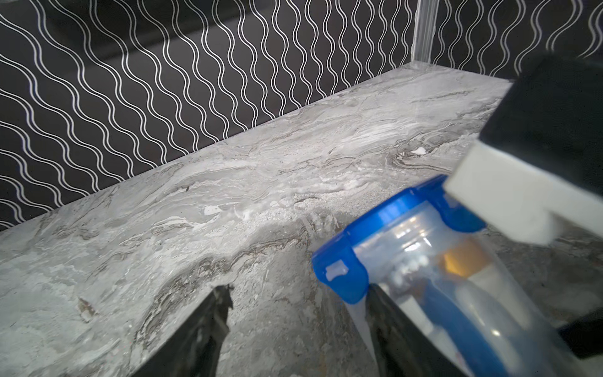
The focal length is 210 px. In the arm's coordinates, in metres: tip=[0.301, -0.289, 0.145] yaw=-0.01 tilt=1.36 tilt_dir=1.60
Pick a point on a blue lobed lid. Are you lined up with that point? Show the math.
Blue lobed lid: pixel (345, 271)
Going straight down, the gripper lands at: (325, 371)
Gap right in the image ≈ 0.023 m
Gap up in the image ≈ 0.008 m
Image right, in the arm's axes = (cos(yaw), sin(yaw)) = (cos(-0.01), sin(-0.01)) = (1.000, -0.010)
Image up, in the arm's axes = (-sin(yaw), cos(yaw)) = (0.010, 1.000)
Move = gap right * image right + gap up * image up = 0.023 * (1.000, -0.010) + 0.008 * (0.010, 1.000) = (0.023, 0.008) m
New position = tip + move = (0.301, -0.289) + (0.023, 0.008) = (0.324, -0.281) m
Length of the move = sqrt(0.023^2 + 0.008^2) = 0.024 m
Lined up (within 0.02 m)? 0.024 >= 0.02, so no
